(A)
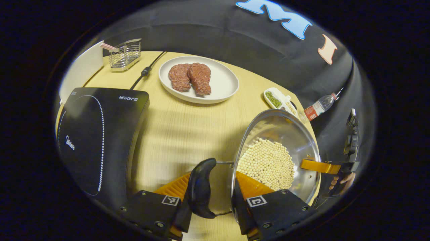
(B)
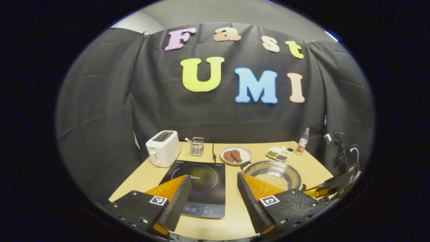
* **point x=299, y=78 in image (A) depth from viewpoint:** 462mm
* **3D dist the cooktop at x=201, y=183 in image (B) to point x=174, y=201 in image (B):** 381mm
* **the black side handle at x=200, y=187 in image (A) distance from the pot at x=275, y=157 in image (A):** 199mm
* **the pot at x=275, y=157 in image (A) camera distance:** 208mm
